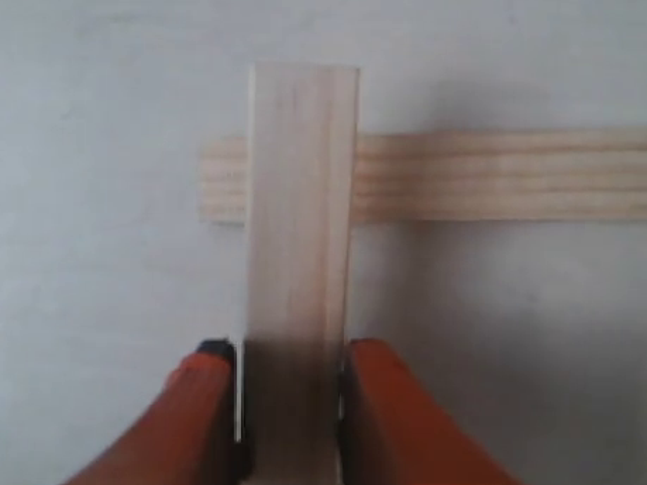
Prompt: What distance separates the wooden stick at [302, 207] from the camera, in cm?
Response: 10.7 cm

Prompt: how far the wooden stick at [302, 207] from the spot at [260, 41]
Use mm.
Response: 56 mm

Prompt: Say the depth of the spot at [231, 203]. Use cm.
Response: 13.7 cm

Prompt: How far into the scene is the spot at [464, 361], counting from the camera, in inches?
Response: 5.8 in

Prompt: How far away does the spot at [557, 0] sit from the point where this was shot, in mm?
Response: 142 mm

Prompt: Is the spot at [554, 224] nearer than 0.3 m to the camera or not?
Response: Yes

